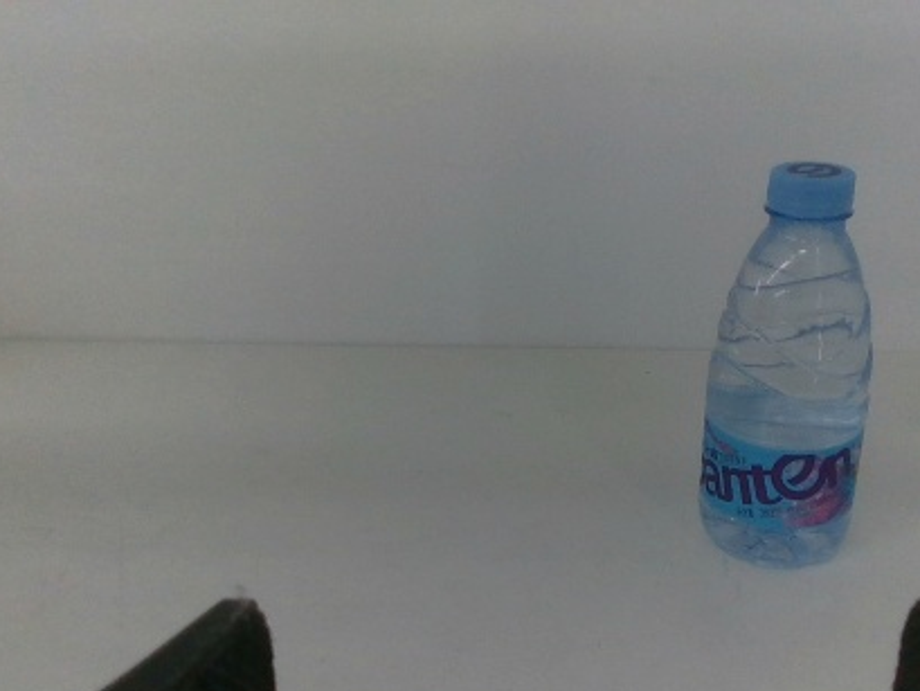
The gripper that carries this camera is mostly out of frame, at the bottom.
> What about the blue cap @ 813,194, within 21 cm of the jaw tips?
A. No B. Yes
A
